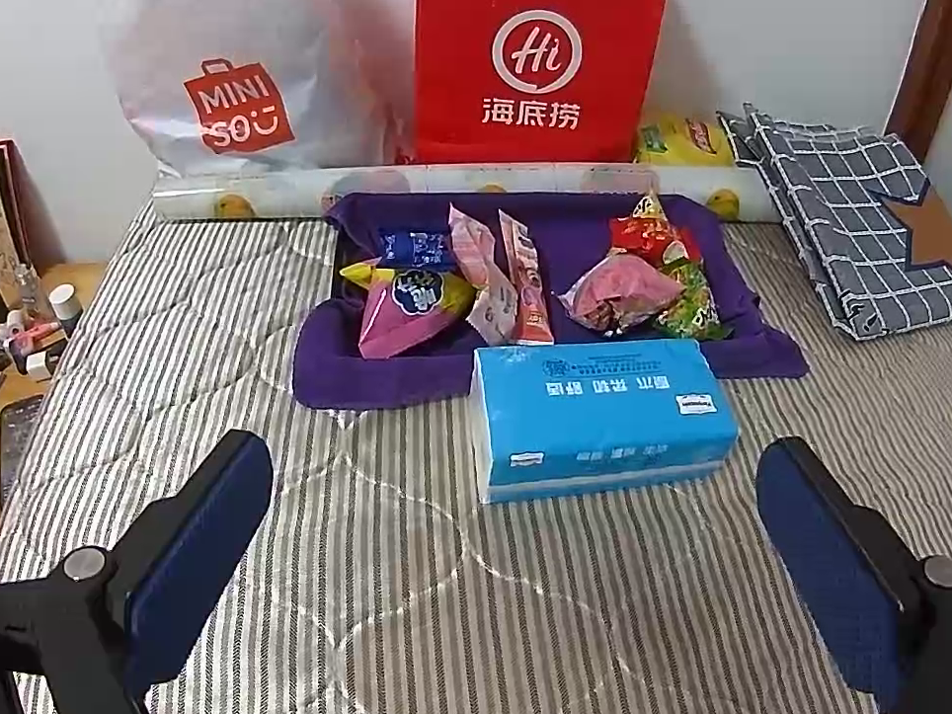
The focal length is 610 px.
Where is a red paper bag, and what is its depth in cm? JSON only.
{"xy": [538, 18], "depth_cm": 52.5}
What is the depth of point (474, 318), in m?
0.420
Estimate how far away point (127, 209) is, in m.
0.708
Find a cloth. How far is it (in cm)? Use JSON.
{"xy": [565, 223], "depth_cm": 58.1}
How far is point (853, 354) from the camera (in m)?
0.495
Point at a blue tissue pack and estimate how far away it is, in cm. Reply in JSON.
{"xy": [603, 415], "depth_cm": 34.8}
